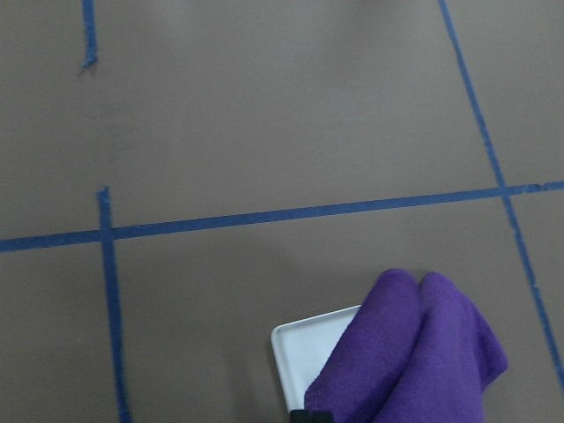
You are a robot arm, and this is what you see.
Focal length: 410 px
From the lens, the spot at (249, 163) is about 387 millimeters away.
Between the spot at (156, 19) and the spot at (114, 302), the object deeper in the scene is the spot at (156, 19).
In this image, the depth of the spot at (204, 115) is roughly 388 millimeters.
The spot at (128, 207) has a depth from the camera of 352 millimeters.
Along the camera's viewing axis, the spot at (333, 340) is 361 millimeters out.
